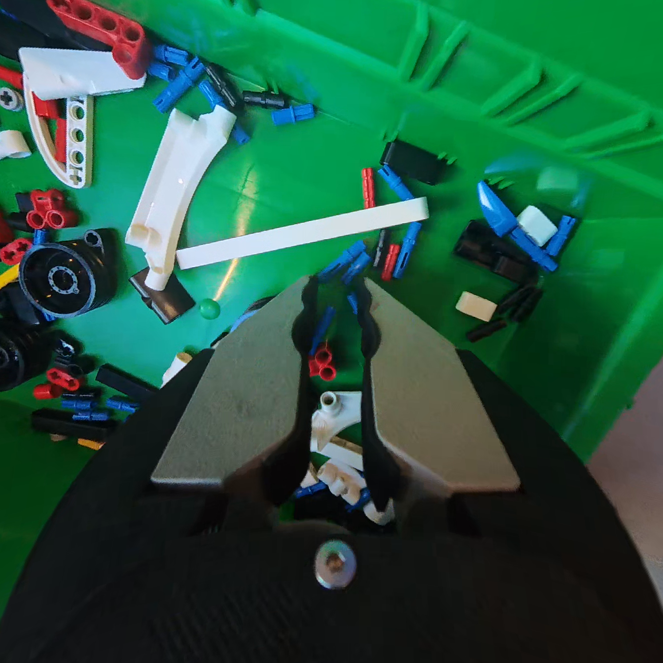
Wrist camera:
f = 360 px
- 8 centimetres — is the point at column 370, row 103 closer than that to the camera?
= no
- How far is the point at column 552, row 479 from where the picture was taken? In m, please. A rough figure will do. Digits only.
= 0.07
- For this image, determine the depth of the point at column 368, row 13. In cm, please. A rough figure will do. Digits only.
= 7
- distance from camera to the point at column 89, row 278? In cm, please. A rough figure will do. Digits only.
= 15
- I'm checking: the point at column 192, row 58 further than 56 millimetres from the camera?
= yes
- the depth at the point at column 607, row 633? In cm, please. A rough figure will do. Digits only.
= 5
